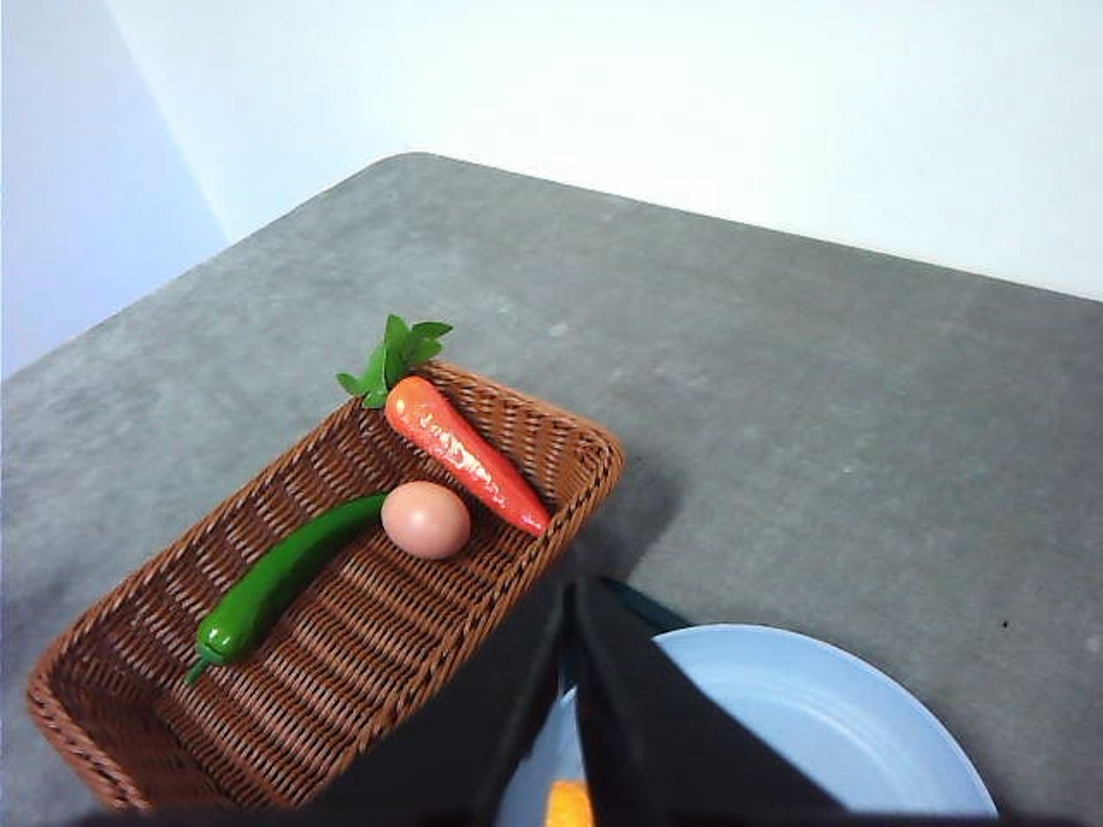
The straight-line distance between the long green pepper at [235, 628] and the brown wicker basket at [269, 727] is 55 mm.
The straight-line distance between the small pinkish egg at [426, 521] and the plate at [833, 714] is 231 mm.
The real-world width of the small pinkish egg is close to 52 mm.
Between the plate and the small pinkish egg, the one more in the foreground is the plate.
